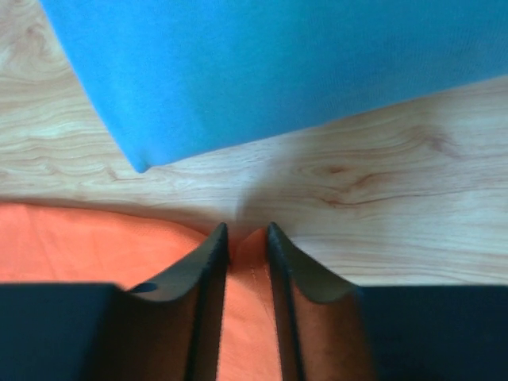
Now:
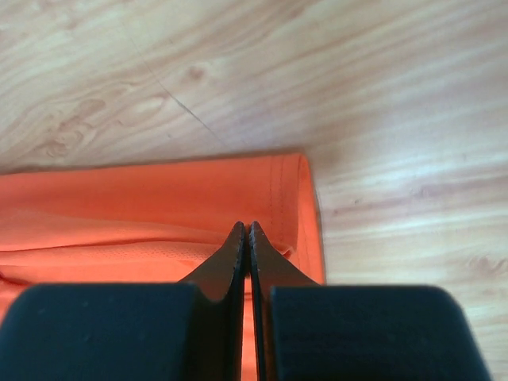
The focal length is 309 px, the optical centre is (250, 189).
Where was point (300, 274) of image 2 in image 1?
on the gripper
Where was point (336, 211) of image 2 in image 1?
out of view
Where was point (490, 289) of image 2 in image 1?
out of view
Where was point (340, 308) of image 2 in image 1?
on the gripper
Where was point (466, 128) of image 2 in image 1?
out of view
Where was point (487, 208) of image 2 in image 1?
out of view
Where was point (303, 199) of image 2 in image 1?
out of view
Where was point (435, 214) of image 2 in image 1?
out of view
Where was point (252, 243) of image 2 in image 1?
on the gripper
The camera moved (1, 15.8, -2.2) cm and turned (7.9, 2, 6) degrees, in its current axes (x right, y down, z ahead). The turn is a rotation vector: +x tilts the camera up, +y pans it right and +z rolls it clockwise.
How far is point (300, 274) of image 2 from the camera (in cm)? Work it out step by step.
Match in image 1: it moves with the camera, so can't triangulate
Depth by eye: about 8.6 cm
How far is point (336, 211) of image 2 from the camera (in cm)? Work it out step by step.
Match in image 1: out of view, so can't triangulate
Depth by eye: about 20.2 cm
